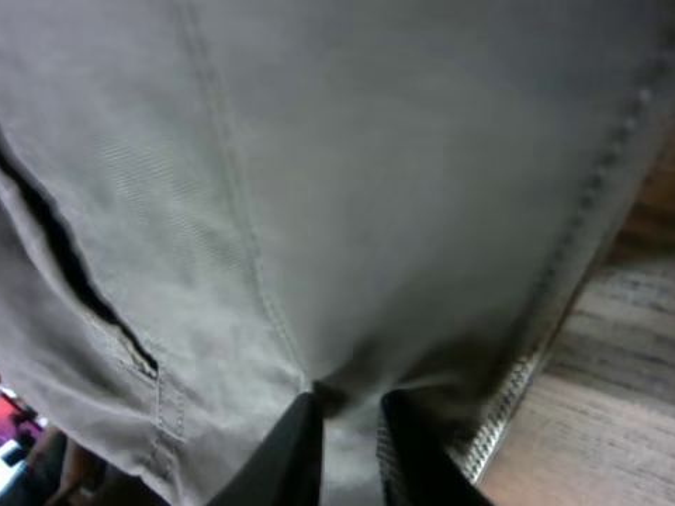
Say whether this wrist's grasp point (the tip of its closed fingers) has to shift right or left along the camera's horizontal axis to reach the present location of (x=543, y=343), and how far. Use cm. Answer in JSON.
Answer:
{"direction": "right", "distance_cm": 3.2}

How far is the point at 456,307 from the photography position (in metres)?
0.08

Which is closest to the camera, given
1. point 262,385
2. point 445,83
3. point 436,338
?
point 445,83

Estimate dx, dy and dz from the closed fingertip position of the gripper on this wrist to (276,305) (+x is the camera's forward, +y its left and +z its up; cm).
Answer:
(0.5, 1.5, 2.3)

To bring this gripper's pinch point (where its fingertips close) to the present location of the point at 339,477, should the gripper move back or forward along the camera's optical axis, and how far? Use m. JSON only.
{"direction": "forward", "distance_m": 0.026}

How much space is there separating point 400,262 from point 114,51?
0.217 feet

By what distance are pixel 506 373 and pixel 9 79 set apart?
5.16 inches

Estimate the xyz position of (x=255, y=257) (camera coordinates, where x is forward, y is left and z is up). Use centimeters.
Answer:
(9.5, 1.7, -0.1)

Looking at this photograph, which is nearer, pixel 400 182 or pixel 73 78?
pixel 400 182

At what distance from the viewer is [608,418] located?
0.07 m

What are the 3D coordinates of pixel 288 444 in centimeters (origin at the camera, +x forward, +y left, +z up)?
(6.9, 0.7, -2.9)

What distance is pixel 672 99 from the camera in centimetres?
4.6

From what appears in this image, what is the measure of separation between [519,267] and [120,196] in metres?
0.10

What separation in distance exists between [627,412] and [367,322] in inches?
1.80

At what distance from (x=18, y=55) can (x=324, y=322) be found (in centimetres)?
9.2

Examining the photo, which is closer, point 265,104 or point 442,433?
point 265,104

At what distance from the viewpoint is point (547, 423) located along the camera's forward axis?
0.08 metres

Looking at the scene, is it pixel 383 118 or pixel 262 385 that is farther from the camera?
pixel 262 385

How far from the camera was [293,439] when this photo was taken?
7.1 centimetres

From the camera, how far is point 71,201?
0.426 feet

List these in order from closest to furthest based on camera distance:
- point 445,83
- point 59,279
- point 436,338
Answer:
point 445,83 → point 436,338 → point 59,279

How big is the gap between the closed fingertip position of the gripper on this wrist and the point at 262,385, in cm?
3.4

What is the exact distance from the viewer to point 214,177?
0.09m

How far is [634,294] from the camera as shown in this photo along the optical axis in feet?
0.20

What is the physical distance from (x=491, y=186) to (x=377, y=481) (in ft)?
0.28

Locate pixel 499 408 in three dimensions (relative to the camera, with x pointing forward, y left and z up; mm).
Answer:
(88, -32, -30)

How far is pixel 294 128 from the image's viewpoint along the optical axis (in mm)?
73
